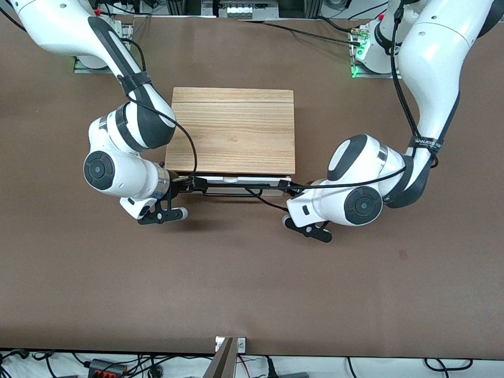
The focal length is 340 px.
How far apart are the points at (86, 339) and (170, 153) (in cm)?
57.8
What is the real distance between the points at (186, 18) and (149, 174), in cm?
89.4
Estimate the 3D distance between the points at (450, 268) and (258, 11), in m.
1.901
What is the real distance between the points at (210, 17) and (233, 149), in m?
0.704
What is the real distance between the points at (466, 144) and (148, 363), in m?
1.225
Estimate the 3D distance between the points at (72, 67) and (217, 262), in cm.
90.6
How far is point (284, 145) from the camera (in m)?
0.931
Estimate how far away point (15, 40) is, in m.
1.304
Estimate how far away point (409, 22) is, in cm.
105.9
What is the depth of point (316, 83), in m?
1.244
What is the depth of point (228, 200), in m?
1.103
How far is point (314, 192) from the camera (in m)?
0.711
